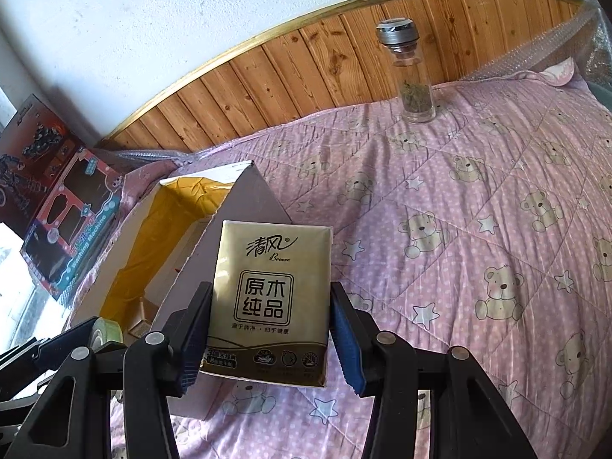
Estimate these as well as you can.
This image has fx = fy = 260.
**Does the gold tissue pack fit in 100 millimeters of space side to side? Answer in JSON.**
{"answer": true}

**depth of the gold tissue pack
[millimeters] Answer in JSON.**
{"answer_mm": 115}

